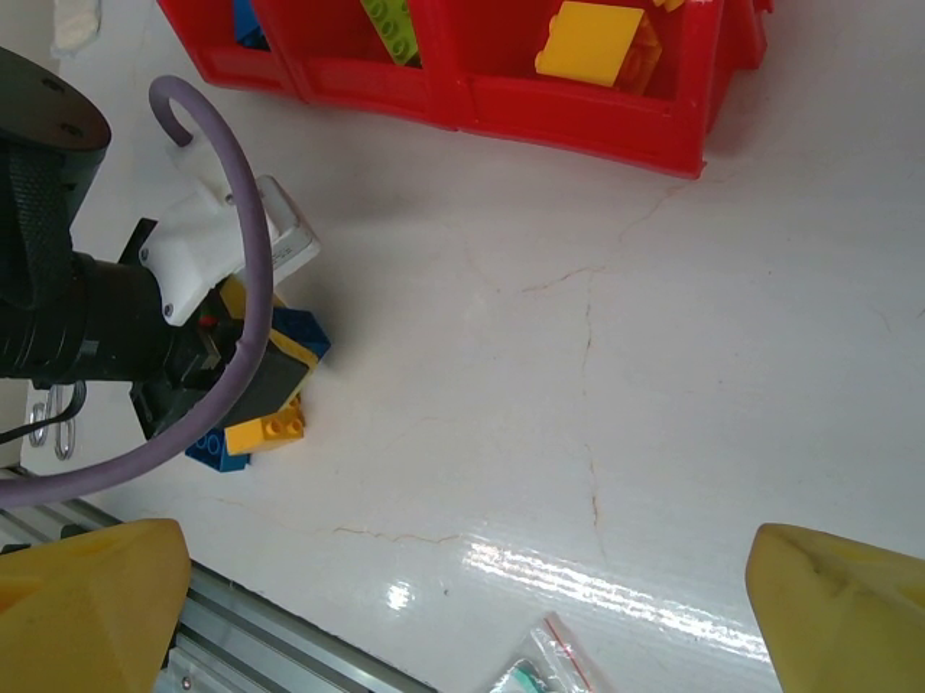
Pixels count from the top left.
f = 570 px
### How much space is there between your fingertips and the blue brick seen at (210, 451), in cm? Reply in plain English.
Measured at the fingertips, my distance to the blue brick seen at (210, 451) is 35.0 centimetres.

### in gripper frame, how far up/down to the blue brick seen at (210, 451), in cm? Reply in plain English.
In the gripper's own frame, the vertical correction needed to align with the blue brick seen at (210, 451) is 17.0 centimetres down.

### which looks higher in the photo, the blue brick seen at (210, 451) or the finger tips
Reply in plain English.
The blue brick seen at (210, 451) is higher in the photo.

